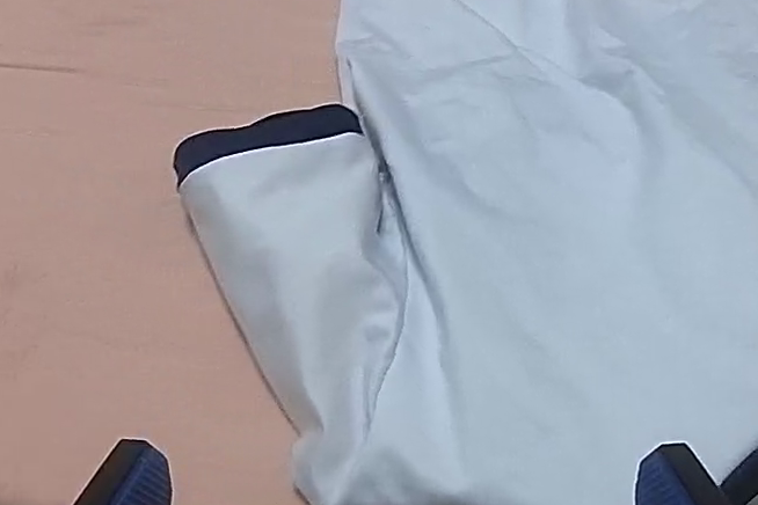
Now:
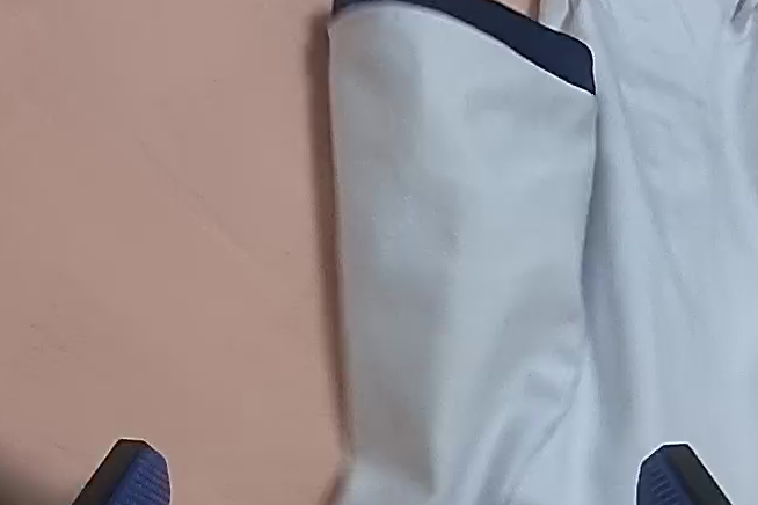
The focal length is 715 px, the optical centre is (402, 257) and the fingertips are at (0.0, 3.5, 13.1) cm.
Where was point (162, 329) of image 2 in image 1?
[161, 420]
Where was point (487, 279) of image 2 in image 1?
[298, 291]
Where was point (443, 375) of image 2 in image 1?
[297, 358]
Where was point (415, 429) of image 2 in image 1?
[302, 398]
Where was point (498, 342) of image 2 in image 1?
[322, 321]
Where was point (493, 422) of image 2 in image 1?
[354, 370]
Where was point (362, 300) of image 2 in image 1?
[257, 344]
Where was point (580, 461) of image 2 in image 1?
[432, 366]
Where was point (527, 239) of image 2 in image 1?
[316, 252]
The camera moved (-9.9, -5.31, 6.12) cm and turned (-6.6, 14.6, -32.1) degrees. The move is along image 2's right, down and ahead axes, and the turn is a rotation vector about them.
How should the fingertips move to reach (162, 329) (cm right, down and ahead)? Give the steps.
In image 1: (161, 420)
Lens distortion: too large to triangulate
Depth by eye ≈ 14.4 cm
Right of the camera ≈ -5.0 cm
Down from the camera ≈ 1.5 cm
From the fingertips = (right, down, depth) − fingertips = (-5.0, 1.5, 14.4) − (0.0, 3.5, 13.1) = (-5.0, -2.0, 1.3) cm
Would the fingertips close on that exact spot? no
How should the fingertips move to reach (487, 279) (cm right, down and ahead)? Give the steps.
In image 1: (298, 291)
Lens distortion: small
Corrected for the turn = (298, 291) rotated by (6.6, -14.6, 32.1) degrees = (130, 94)
Shift in x = 130 − 487 = -357 px
Pixels from centre = 130 − 402 = -272 px
Depth = (focal length × move right − pixels from centre × move ahead) / shift = (715 × (-9.9) − (-272) × 6.12) / (-357) = (-7078.5 − (-1664.64)) / (-357) = -5413.86 / (-357) = 15.2 cm
Right of the camera = (x − centre x) × depth / focal length = (487 − 402) × 15.2 / 715 = 1.8 cm
Down from the camera = (y − centre y) × depth / focal length = (279 − 257) × 15.2 / 715 = 0.5 cm
From the fingertips = (right, down, depth) − fingertips = (1.8, 0.5, 15.2) − (0.0, 3.5, 13.1) = (1.8, -3.0, 2.1) cm
Would the fingertips close on that exact spot? no
